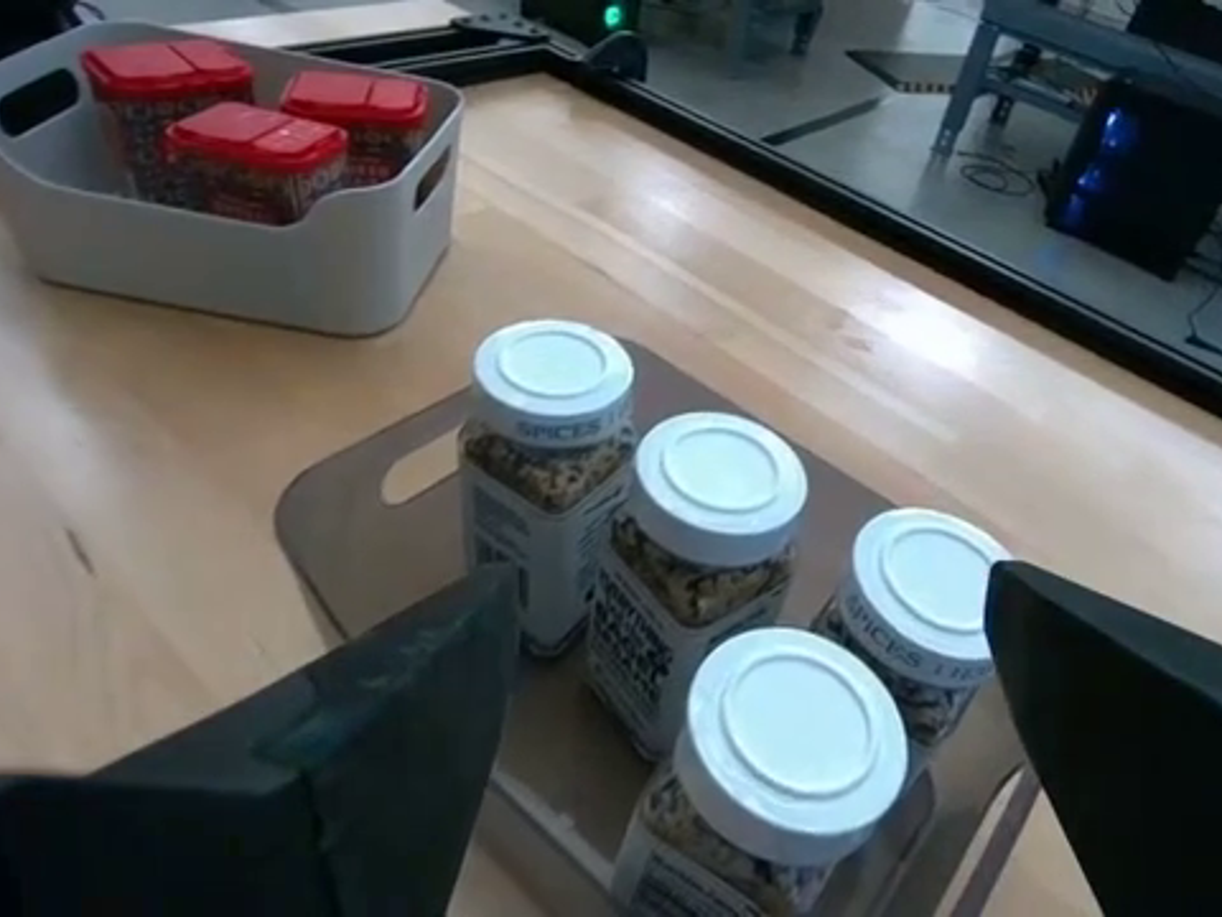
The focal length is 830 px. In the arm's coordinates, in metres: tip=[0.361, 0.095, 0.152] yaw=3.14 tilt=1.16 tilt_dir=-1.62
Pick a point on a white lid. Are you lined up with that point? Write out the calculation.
White lid: pixel (790, 750)
Where the gripper would land if lowered straight down: (706, 806)
Gap right in the picture ≈ 0.015 m
Gap up in the picture ≈ 0.009 m
Picture right, in the arm's axes = (cos(yaw), sin(yaw)) = (cos(3.14), sin(3.14)) = (-1.000, 0.002)
Picture up, in the arm's axes = (-sin(yaw), cos(yaw)) = (-0.002, -1.000)
Move = gap right × picture right + gap up × picture up = 0.015 × (-1.000, 0.002) + 0.009 × (-0.002, -1.000) = (-0.015, -0.009) m
New position = tip + move = (0.361, 0.095) + (-0.015, -0.009) = (0.346, 0.086) m
Length of the move = √((-0.015)² + (-0.009)²) = 0.017 m
Lined up (within 0.02 m)? 0.017 < 0.02, so yes
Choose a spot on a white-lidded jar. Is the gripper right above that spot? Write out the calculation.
White-lidded jar: pixel (696, 574)
Where the gripper would land if lowered straight down: (706, 806)
Gap right in the picture ≈ 0.000 m
Gap up in the picture ≈ 0.065 m
Picture right, in the arm's axes = (cos(yaw), sin(yaw)) = (cos(3.14), sin(3.14)) = (-1.000, 0.002)
Picture up, in the arm's axes = (-sin(yaw), cos(yaw)) = (-0.002, -1.000)
Move = gap right × picture right + gap up × picture up = 0.000 × (-1.000, 0.002) + 0.065 × (-0.002, -1.000) = (0.000, -0.065) m
New position = tip + move = (0.361, 0.095) + (0.000, -0.065) = (0.361, 0.030) m
Length of the move = √(0.000² + (-0.065)²) = 0.065 m
Lined up (within 0.02 m)? 0.065 ≥ 0.02, so no
